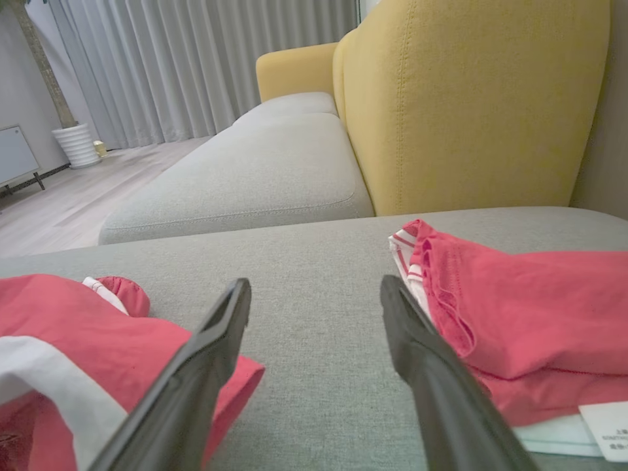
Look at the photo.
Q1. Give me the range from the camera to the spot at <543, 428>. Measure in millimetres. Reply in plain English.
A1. The distance from the camera to the spot at <543, 428> is 153 mm.

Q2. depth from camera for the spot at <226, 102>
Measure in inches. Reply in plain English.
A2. Seen from the camera, the spot at <226, 102> lies at a depth of 141.5 in.

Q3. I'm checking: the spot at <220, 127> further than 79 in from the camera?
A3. yep

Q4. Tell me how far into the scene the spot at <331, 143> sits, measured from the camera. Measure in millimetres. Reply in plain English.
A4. Looking through the camera, the spot at <331, 143> is about 926 mm away.

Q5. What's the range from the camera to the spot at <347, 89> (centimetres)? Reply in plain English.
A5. From the lens, the spot at <347, 89> is about 125.0 cm away.

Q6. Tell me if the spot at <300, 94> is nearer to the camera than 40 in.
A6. nope

